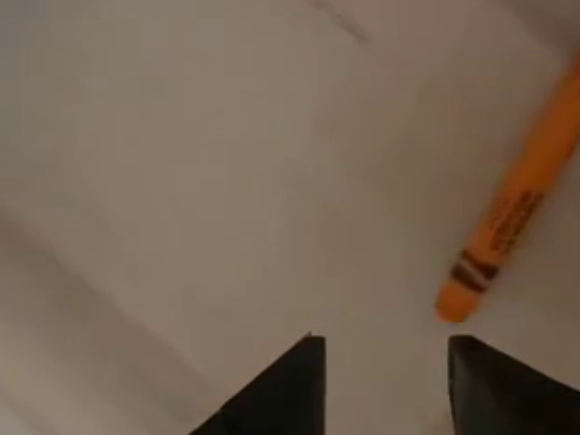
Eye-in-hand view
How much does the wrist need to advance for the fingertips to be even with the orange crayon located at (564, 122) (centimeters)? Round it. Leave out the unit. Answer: 2
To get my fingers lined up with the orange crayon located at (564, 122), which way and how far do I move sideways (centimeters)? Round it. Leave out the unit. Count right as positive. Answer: 3
